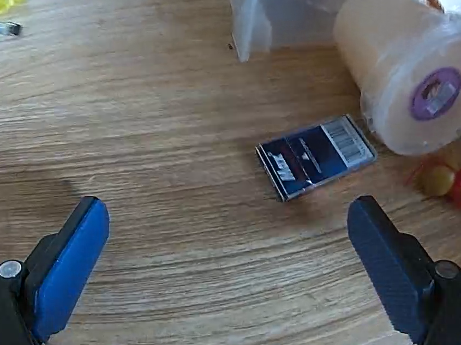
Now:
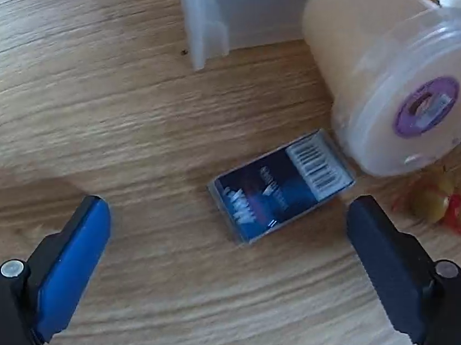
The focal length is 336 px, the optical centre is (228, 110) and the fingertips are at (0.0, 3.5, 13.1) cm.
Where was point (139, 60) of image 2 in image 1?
[188, 49]
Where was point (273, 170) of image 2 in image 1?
[309, 142]
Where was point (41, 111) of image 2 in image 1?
[95, 82]
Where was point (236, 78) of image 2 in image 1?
[276, 70]
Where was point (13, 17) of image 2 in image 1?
[66, 4]
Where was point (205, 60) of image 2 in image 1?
[250, 53]
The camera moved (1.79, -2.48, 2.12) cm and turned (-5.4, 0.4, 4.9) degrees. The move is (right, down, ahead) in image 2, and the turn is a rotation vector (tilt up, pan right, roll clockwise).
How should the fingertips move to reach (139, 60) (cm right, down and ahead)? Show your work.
Match in image 1: (188, 49)
Lens distortion: small
Without the rotation = (188, 49) rotated by (5.4, -0.4, -4.9) degrees = (178, 19)
Shift in y = 19 - 60 = -41 px
Pixels from centre = 19 - 110 = -91 px
Depth = (focal length * move down - pixels from centre * move ahead) / shift = (336 * (-2.48) - (-91) * 2.12) / (-41) = (-833.28 - (-192.92)) / (-41) = -640.36 / (-41) = 15.6 cm
Right of the camera ~ -4.3 cm
Down from the camera ~ -2.4 cm
From the fingertips = (right, down, depth) - fingertips = (-4.3, -2.4, 15.6) - (0.0, 3.5, 13.1) = (-4.3, -5.9, 2.5) cm
Would the fingertips close on that exact spot? no
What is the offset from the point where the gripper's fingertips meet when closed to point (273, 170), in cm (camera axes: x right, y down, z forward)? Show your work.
Match in image 1: (309, 142)
Lens distortion: small
Without the rotation = (309, 142) rotated by (5.4, -0.4, -4.9) degrees = (307, 103)
Shift in y = 103 - 170 = -67 px
Pixels from centre = 103 - 110 = -7 px
Depth = (focal length * move down - pixels from centre * move ahead) / shift = (336 * (-2.48) - (-7) * 2.12) / (-67) = (-833.28 - (-14.84)) / (-67) = -818.44 / (-67) = 12.2 cm
Right of the camera = (x - centre x) * depth / focal length = (273 - 228) * 12.2 / 336 = 1.6 cm
Down from the camera = (y - centre y) * depth / focal length = (170 - 110) * 12.2 / 336 = 2.2 cm
From the fingertips = (right, down, depth) - fingertips = (1.6, 2.2, 12.2) - (0.0, 3.5, 13.1) = (1.6, -1.3, -0.9) cm
Would the fingertips close on that exact spot? maybe
